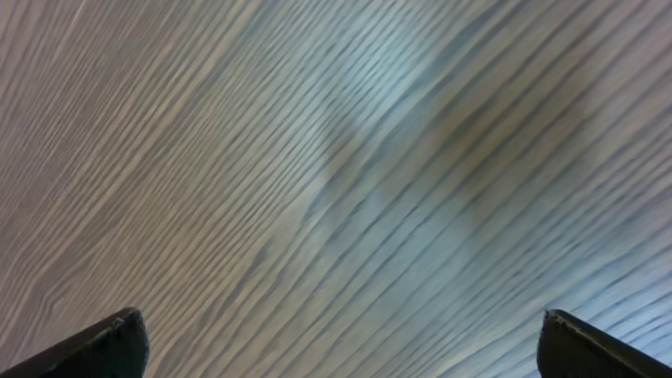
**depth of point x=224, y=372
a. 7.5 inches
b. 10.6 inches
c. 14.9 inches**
b

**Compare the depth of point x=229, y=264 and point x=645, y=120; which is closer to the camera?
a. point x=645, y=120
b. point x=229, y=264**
a

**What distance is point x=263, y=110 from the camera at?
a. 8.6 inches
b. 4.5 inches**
a

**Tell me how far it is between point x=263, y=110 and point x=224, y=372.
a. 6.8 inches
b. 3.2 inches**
a

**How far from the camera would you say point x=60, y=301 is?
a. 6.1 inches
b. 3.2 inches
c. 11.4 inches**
c

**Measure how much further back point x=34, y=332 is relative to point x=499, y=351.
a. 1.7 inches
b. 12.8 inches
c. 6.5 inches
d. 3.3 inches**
d

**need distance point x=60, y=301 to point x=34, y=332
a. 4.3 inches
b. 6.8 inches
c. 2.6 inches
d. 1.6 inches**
d

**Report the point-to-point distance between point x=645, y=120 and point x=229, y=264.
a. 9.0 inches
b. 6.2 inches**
a

